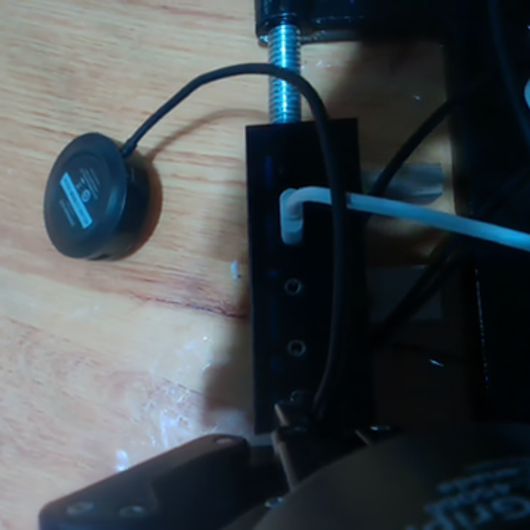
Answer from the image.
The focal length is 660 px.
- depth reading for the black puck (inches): 12
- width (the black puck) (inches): 2
